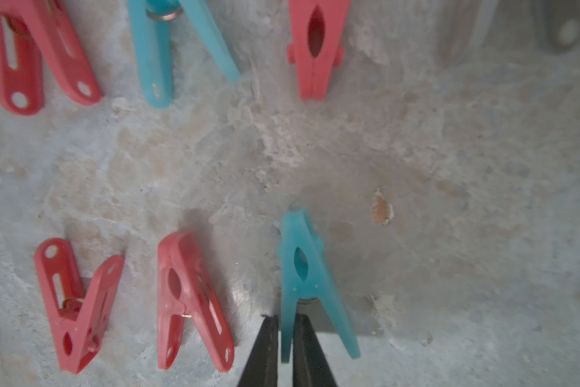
How much more forward travel do the fingers need to be level with the pink clothespin seen at (22, 6) (inches)?
1.0 inches
State the lateral offset of the red peg seen at (78, 316) with respect to the gripper tips. [inches]
Left 3.3 inches
Could you work out how far sideways the hand must move to line up with the pink clothespin seen at (22, 6) (inches)?
Left 3.2 inches
